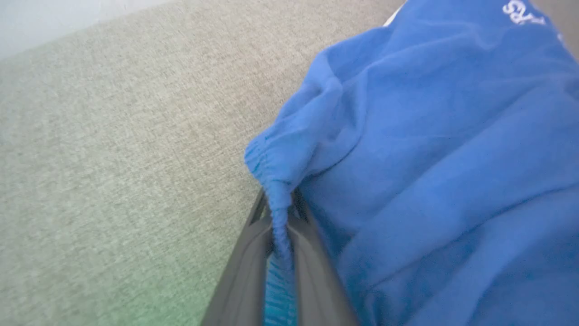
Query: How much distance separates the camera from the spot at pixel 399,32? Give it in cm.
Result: 16.8 cm.
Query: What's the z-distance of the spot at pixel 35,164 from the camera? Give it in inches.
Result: 4.1 in.
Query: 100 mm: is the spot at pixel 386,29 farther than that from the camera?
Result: Yes.
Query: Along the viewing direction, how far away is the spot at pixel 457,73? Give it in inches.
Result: 6.0 in.
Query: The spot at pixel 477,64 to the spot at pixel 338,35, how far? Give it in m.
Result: 0.103 m.
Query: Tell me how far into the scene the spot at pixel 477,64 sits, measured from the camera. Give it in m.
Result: 0.157 m.
